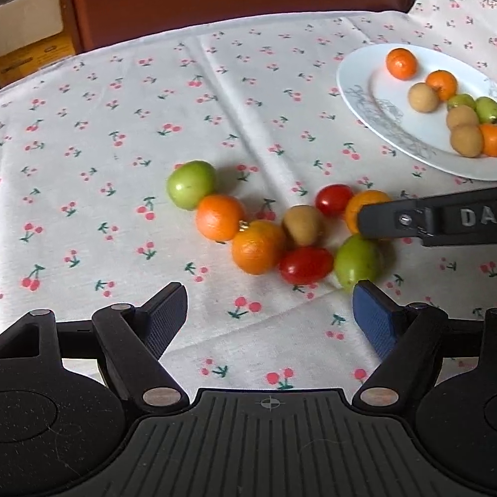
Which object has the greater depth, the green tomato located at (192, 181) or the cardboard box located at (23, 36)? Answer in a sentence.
As for the green tomato located at (192, 181) and the cardboard box located at (23, 36), the farther away is the cardboard box.
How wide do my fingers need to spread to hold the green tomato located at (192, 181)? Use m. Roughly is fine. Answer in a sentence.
The breadth of the green tomato located at (192, 181) is about 0.03m.
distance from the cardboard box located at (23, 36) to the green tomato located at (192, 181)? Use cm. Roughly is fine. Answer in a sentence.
The vector from the cardboard box located at (23, 36) to the green tomato located at (192, 181) has a length of 39cm.
